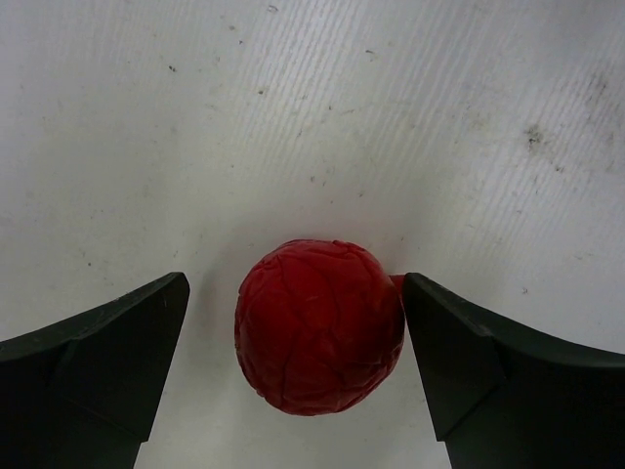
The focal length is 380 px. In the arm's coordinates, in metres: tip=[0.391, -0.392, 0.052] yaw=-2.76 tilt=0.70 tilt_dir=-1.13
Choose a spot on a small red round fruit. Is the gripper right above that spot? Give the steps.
Small red round fruit: pixel (319, 327)
Spot straight below the gripper: (293, 282)
Offset right in the picture ≈ 0.011 m
Offset up in the picture ≈ -0.008 m
Picture right, in the arm's axes = (cos(yaw), sin(yaw)) = (cos(-2.76), sin(-2.76)) = (-0.928, -0.372)
Picture up, in the arm's axes = (-sin(yaw), cos(yaw)) = (0.372, -0.928)
Move = offset right × picture right + offset up × picture up = 0.011 × (-0.928, -0.372) + (-0.008) × (0.372, -0.928) = (-0.013, 0.003) m
Target = tip + move = (0.391, -0.392) + (-0.013, 0.003) = (0.378, -0.389) m
Length of the move = √((-0.013)² + 0.003²) = 0.013 m
Lined up (within 0.02 m)? 0.013 < 0.02, so yes
